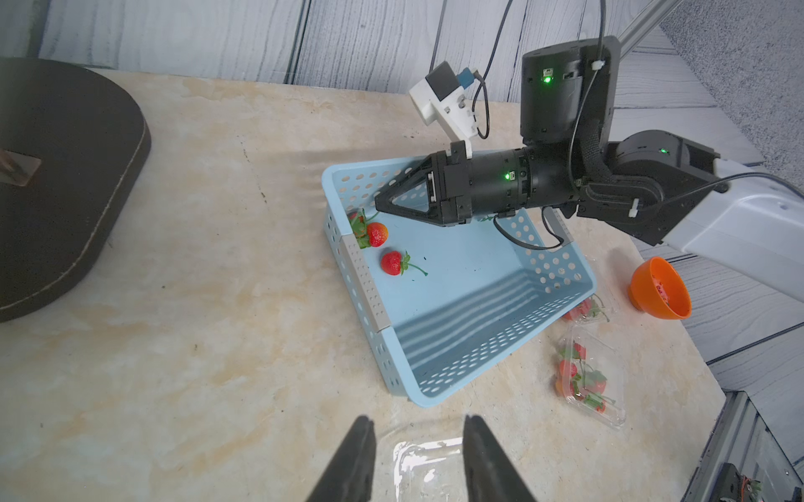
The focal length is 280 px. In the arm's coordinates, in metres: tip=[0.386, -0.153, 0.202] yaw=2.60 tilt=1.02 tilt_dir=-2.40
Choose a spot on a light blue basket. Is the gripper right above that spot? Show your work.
Light blue basket: pixel (445, 323)
Going straight down, the gripper lands at: (318, 418)
Offset right in the image ~ 0.131 m
Offset up in the image ~ 0.092 m
Image right, in the arm's axes = (cos(yaw), sin(yaw)) = (cos(2.60), sin(2.60)) = (-0.857, 0.516)
Image up, in the arm's axes = (-sin(yaw), cos(yaw)) = (-0.516, -0.857)
Move = offset right * image right + offset up * image up = 0.131 * (-0.857, 0.516) + 0.092 * (-0.516, -0.857) = (-0.160, -0.011) m
Target = tip + move = (0.386, -0.153) + (-0.160, -0.011) = (0.226, -0.164) m
Distance to move = sqrt((-0.160)**2 + (-0.011)**2) = 0.160 m
Lined up (within 0.02 m)? 0.160 >= 0.02, so no
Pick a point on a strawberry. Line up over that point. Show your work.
Strawberry: pixel (395, 264)
Going straight down, the gripper lands at: (318, 418)
Offset right in the image ~ 0.060 m
Offset up in the image ~ 0.142 m
Image right, in the arm's axes = (cos(yaw), sin(yaw)) = (cos(2.60), sin(2.60)) = (-0.857, 0.516)
Image up, in the arm's axes = (-sin(yaw), cos(yaw)) = (-0.516, -0.857)
Move = offset right * image right + offset up * image up = 0.060 * (-0.857, 0.516) + 0.142 * (-0.516, -0.857) = (-0.125, -0.091) m
Target = tip + move = (0.386, -0.153) + (-0.125, -0.091) = (0.261, -0.244) m
Distance to move = sqrt((-0.125)**2 + (-0.091)**2) = 0.155 m
Lined up already (within 0.02 m)? 0.155 >= 0.02, so no
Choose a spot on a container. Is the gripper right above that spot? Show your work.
Container: pixel (590, 370)
Going straight down, the gripper lands at: (318, 418)
Offset right in the image ~ 0.357 m
Offset up in the image ~ 0.054 m
Image right, in the arm's axes = (cos(yaw), sin(yaw)) = (cos(2.60), sin(2.60)) = (-0.857, 0.516)
Image up, in the arm's axes = (-sin(yaw), cos(yaw)) = (-0.516, -0.857)
Move = offset right * image right + offset up * image up = 0.357 * (-0.857, 0.516) + 0.054 * (-0.516, -0.857) = (-0.334, 0.138) m
Target = tip + move = (0.386, -0.153) + (-0.334, 0.138) = (0.052, -0.015) m
Distance to move = sqrt((-0.334)**2 + 0.138**2) = 0.361 m
Lined up (within 0.02 m)? 0.361 >= 0.02, so no
